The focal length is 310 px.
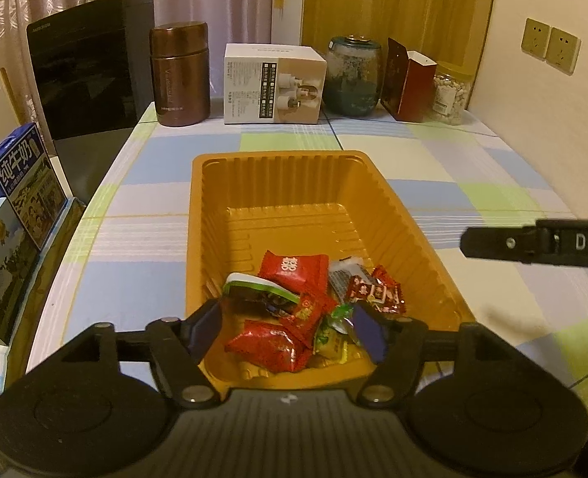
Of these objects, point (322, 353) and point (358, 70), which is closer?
point (322, 353)

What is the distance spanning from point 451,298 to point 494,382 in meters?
0.191

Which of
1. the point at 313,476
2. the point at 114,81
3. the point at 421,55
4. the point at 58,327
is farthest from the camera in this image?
the point at 114,81

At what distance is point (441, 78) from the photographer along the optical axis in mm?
589

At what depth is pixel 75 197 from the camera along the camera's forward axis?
0.806 meters

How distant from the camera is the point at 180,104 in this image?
1.676 ft

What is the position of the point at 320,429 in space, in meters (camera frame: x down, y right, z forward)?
(0.037, 0.005, 0.051)

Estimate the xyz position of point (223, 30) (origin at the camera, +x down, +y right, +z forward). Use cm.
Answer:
(-97.3, -32.5, 118.1)

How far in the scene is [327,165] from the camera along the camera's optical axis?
375 mm

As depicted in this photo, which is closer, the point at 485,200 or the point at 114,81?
the point at 485,200

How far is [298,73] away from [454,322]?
1.552 ft

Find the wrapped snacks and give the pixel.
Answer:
(296, 299)

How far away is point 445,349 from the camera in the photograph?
3.30 inches

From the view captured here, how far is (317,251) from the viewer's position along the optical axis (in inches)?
13.44

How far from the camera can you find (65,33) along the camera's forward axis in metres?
0.484

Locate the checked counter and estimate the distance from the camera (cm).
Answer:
[454,162], 51.6 cm

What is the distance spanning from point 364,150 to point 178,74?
0.363m

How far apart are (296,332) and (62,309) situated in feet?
0.796

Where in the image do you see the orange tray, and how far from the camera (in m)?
(279,179), 0.370 m

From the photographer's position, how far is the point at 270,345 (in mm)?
224
